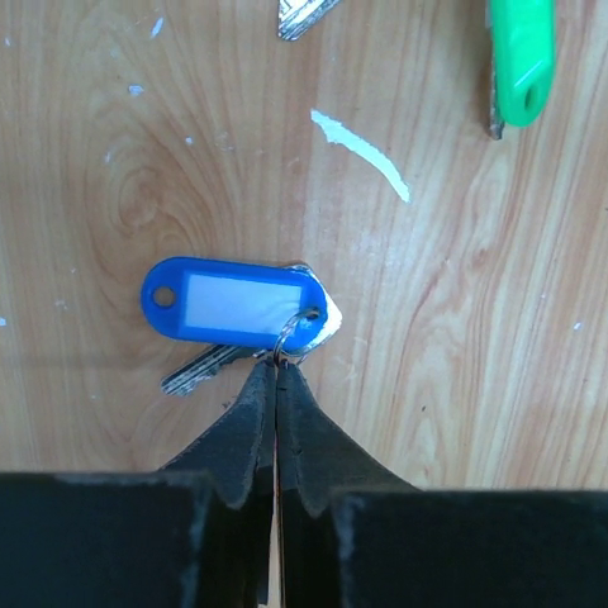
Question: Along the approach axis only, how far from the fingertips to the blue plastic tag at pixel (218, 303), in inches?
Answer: 0.4 in

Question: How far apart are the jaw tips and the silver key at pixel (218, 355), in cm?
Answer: 1.7 cm

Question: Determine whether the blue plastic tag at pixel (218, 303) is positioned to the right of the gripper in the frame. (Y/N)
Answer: N

